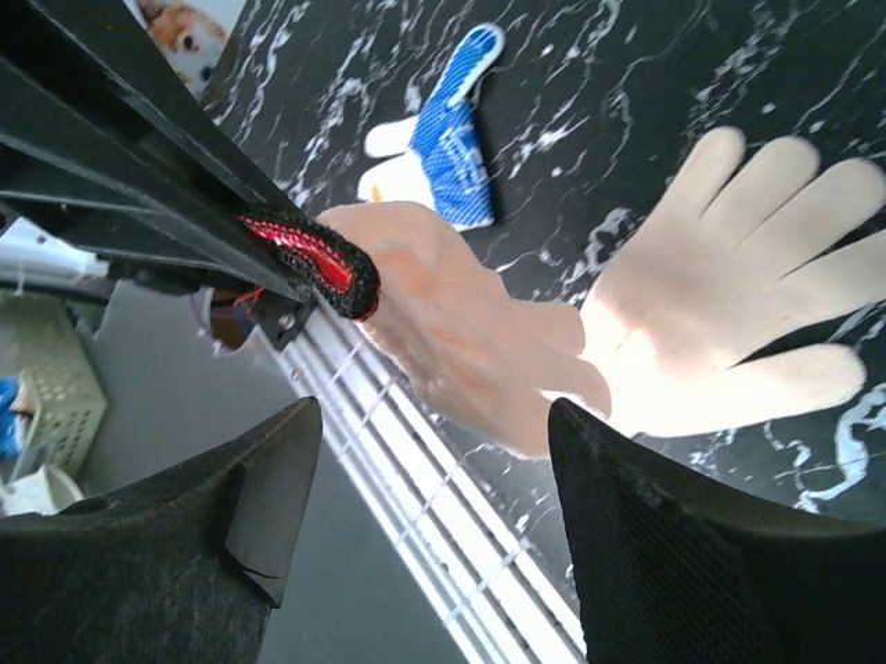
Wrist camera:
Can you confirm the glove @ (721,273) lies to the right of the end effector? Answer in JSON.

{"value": true}

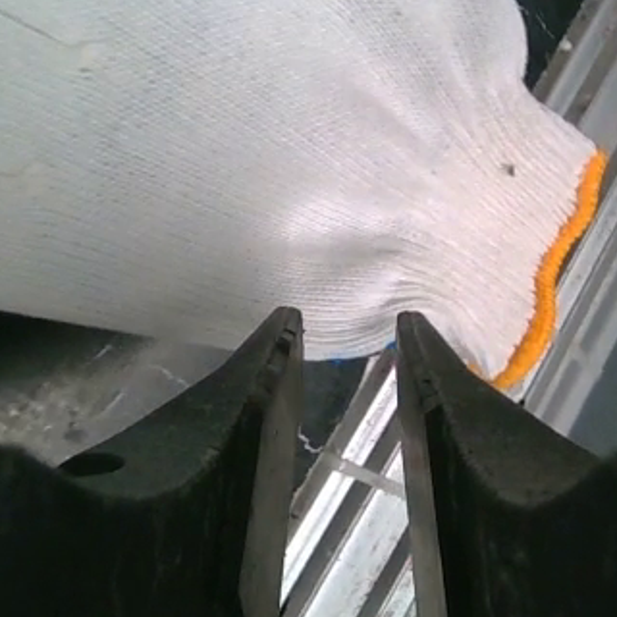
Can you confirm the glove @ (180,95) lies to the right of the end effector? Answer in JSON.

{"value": false}

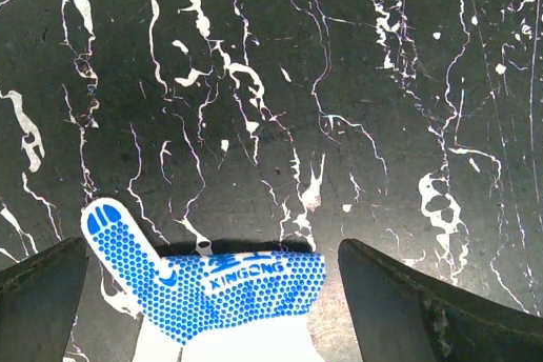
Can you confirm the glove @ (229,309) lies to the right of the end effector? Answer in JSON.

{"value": true}

